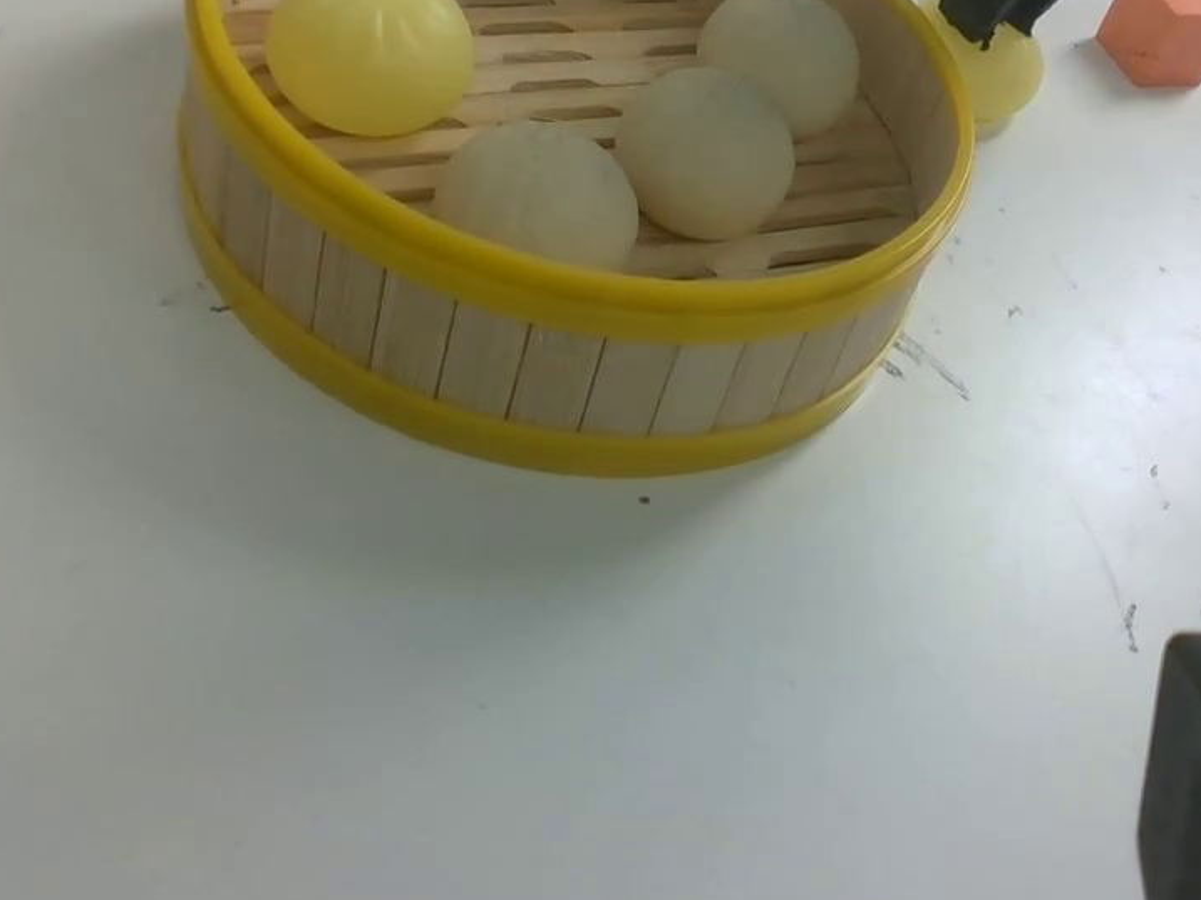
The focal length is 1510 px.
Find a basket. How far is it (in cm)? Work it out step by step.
Pixel: (667, 367)
Endpoints: (189, 83), (954, 216)
Size in the image = √((954 - 189)² + (216 - 83)²) = 776 px
Physical size ≈ 19.7 cm
Distance from the camera = focal length · physical size / size in the image = 1510 · 19.7 / 776 = 38.3 cm
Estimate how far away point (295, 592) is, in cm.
34.8
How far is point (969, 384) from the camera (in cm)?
46.4
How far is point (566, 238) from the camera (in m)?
0.376
